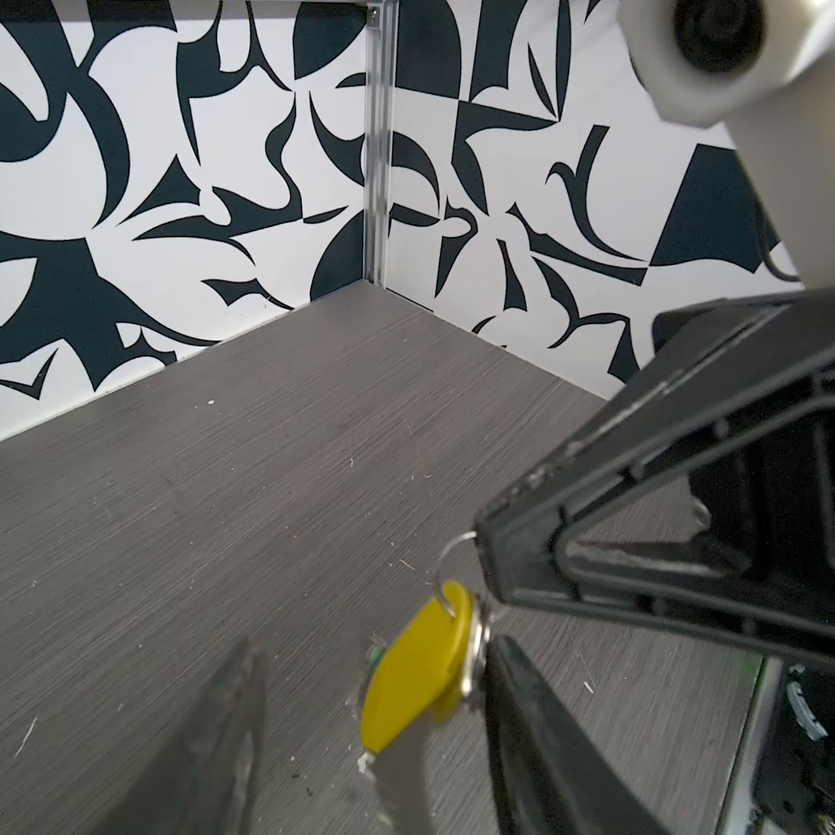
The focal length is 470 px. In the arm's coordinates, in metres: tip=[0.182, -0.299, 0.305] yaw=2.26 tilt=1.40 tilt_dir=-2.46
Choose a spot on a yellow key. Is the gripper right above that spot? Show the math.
Yellow key: at (412, 672)
Going straight down, the gripper lands at: (366, 700)
Offset right in the picture ≈ 0.010 m
Offset up in the picture ≈ 0.001 m
Picture right, in the arm's axes = (cos(yaw), sin(yaw)) = (cos(2.26), sin(2.26)) = (-0.636, 0.772)
Picture up, in the arm's axes = (-sin(yaw), cos(yaw)) = (-0.772, -0.636)
Move = offset right * picture right + offset up * picture up = 0.010 * (-0.636, 0.772) + 0.001 * (-0.772, -0.636) = (-0.007, 0.007) m
Goal = tip + move = (0.182, -0.299) + (-0.007, 0.007) = (0.175, -0.292) m
Length of the move = sqrt((-0.007)^2 + 0.007^2) = 0.010 m
Lined up (within 0.02 m)? 0.010 < 0.02, so yes
